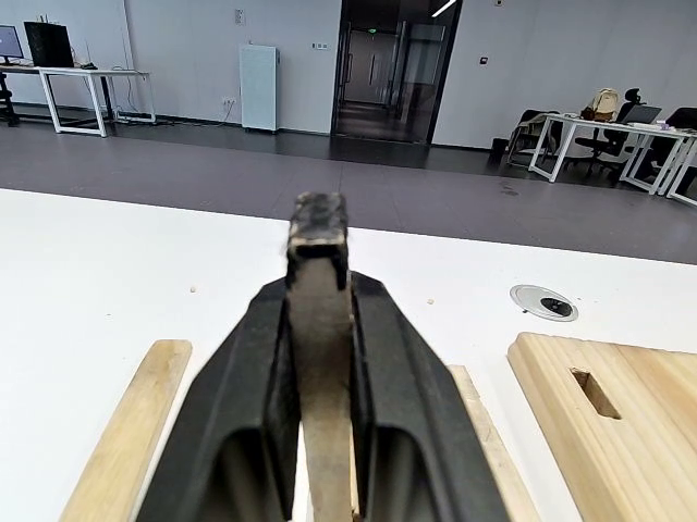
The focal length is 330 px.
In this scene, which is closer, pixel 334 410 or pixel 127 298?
pixel 334 410

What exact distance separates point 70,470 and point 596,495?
25.0 cm

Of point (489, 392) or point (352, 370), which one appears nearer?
point (352, 370)

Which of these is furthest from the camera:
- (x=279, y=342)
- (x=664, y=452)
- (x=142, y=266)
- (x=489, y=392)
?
(x=142, y=266)

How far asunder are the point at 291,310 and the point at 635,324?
398 millimetres

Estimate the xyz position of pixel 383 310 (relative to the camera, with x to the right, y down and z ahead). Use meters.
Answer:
(0.008, 0.008, 0.071)

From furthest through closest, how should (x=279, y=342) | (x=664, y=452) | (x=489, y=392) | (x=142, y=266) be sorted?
(x=142, y=266) > (x=489, y=392) > (x=664, y=452) > (x=279, y=342)

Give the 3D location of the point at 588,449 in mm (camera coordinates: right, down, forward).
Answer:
(123, 89, 166)

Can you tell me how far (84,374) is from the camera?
0.205 m

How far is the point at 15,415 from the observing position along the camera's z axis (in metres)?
0.176

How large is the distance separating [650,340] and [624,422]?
7.08 inches

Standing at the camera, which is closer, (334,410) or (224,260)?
(334,410)

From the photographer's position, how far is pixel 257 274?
1.089 ft

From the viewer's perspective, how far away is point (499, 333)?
0.290 meters

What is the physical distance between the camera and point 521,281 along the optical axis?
38.3 centimetres

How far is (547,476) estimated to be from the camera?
17.8 centimetres

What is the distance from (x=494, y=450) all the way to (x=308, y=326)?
15.6 cm

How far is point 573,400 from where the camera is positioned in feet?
0.628

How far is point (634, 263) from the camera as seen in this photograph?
455mm

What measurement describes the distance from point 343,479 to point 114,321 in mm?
241

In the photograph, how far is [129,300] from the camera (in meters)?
0.276

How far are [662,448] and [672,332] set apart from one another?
22.2 centimetres

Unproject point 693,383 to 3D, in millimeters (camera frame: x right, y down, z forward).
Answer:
(224, 71, 208)
